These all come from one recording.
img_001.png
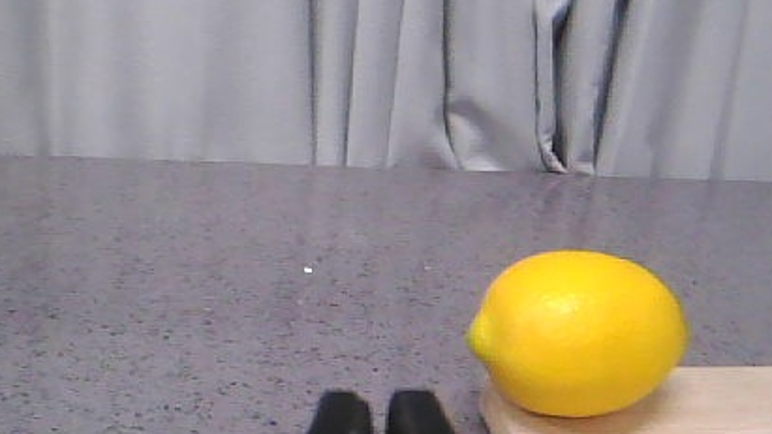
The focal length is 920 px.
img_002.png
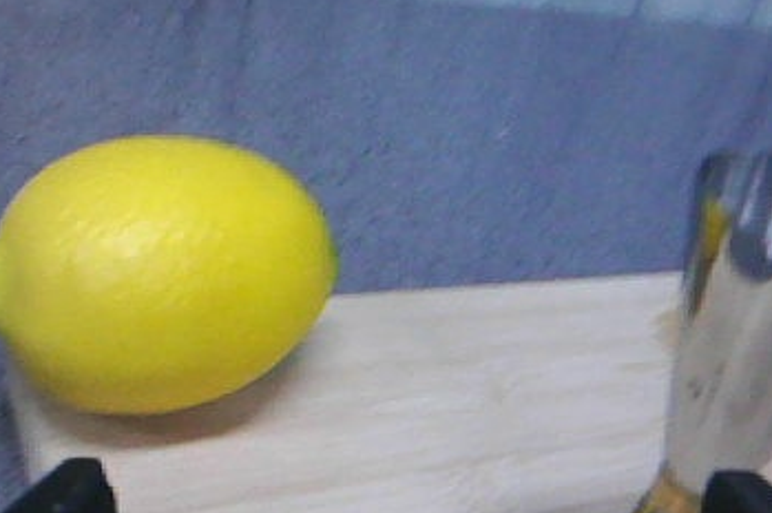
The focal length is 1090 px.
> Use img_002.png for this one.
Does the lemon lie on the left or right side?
left
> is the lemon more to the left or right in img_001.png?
right
